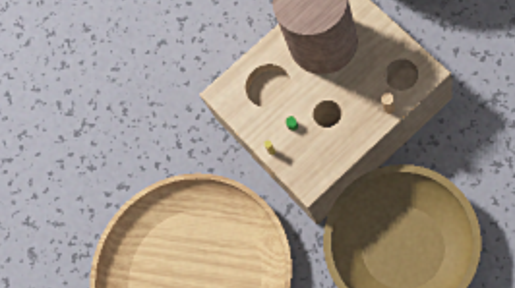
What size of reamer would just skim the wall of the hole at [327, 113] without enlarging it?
around 1.9 centimeters
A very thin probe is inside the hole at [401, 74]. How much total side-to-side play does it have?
around 2.2 centimeters
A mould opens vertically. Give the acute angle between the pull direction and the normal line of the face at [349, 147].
around 0 deg
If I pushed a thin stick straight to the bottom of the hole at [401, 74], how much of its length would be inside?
around 1.3 centimeters
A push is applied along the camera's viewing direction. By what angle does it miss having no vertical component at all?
around 69 deg
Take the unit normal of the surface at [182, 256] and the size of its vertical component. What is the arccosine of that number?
around 0 deg
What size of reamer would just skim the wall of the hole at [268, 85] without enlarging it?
around 3.1 centimeters
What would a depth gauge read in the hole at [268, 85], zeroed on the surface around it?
around 1.1 centimeters
